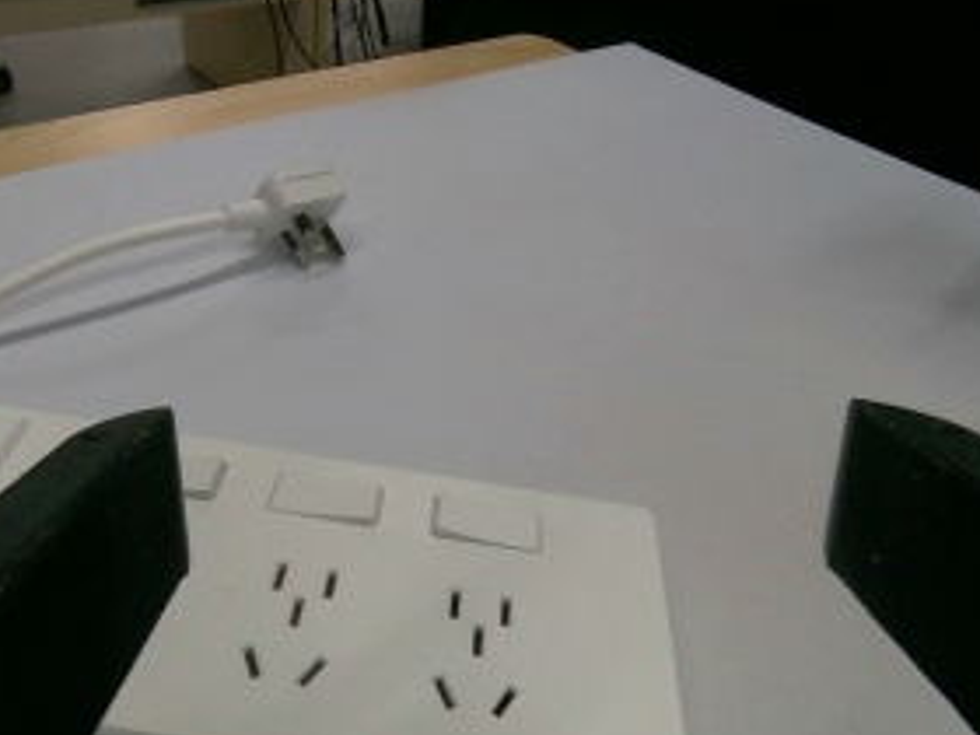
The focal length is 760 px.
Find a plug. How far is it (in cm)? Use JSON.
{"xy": [295, 204], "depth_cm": 30.9}
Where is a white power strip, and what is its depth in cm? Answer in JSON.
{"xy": [407, 659], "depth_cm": 17.6}
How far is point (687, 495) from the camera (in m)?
0.256
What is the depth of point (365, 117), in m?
0.449
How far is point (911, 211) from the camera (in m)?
0.438
